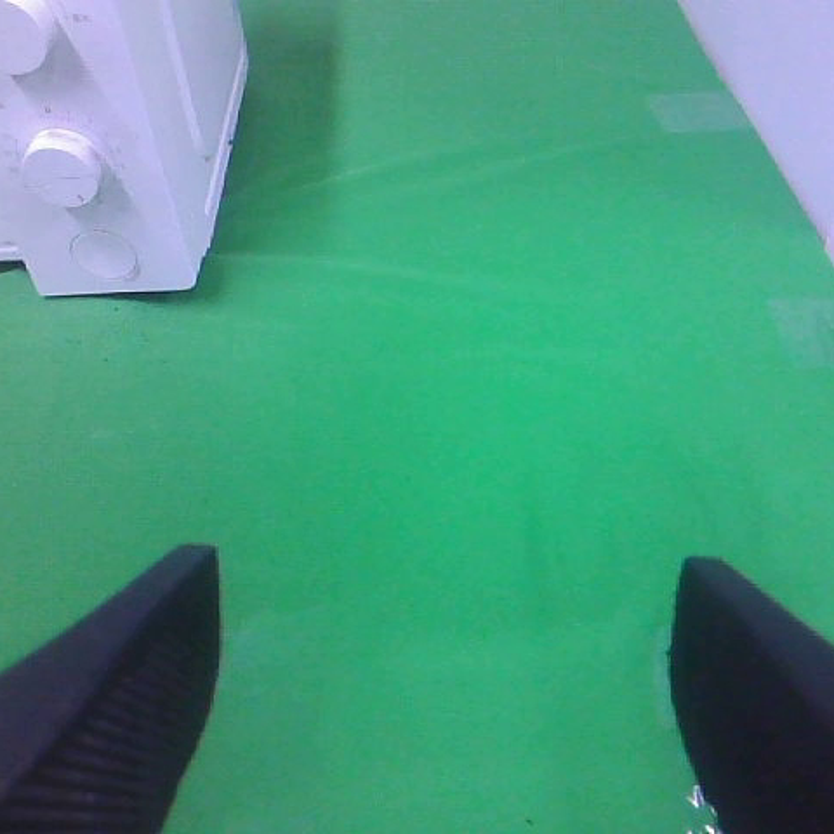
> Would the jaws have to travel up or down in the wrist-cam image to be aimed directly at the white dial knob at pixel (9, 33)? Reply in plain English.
The gripper should go up.
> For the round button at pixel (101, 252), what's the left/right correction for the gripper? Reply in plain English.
Something like 19.2 centimetres left.
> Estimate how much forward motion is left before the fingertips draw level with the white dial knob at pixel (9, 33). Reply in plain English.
Close to 31.7 centimetres.
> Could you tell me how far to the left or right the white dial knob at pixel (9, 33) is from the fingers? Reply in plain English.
19.0 centimetres left, more or less.
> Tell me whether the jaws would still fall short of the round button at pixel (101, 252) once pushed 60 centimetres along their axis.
No
